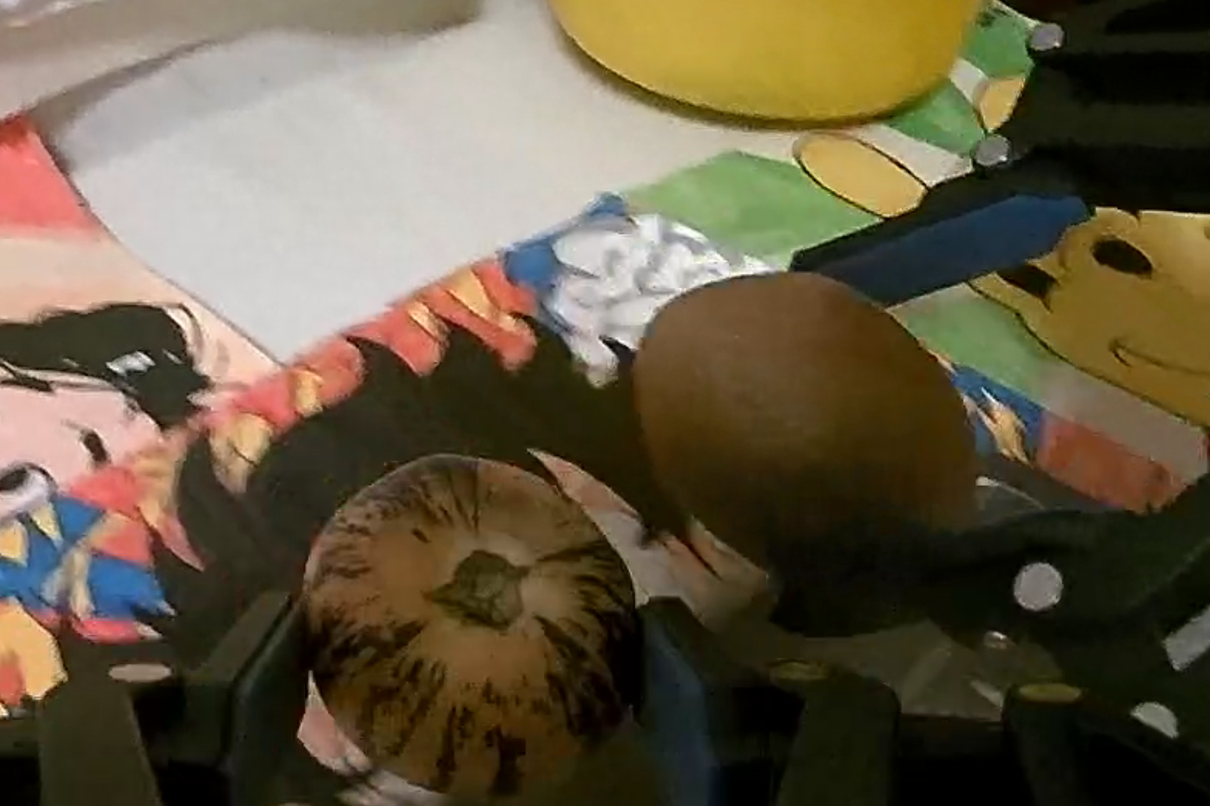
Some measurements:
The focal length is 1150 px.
**Question:** I need the yellow scalloped bowl at column 813, row 17 at the small round fruit at column 470, row 609. Do I move it left or right in the picture?
**Answer:** left

**Question:** In this wrist-camera image, is the yellow scalloped bowl at column 813, row 17 farther from the camera than the small round fruit at column 470, row 609 or closer to it?
**Answer:** farther

**Question:** Given a 0.02 meters finger opening, is the small round fruit at column 470, row 609 too wide? (Y/N)
**Answer:** Y

**Question:** With the small round fruit at column 470, row 609 as the fixed target, is the yellow scalloped bowl at column 813, row 17 moved down or up in the image?
**Answer:** down

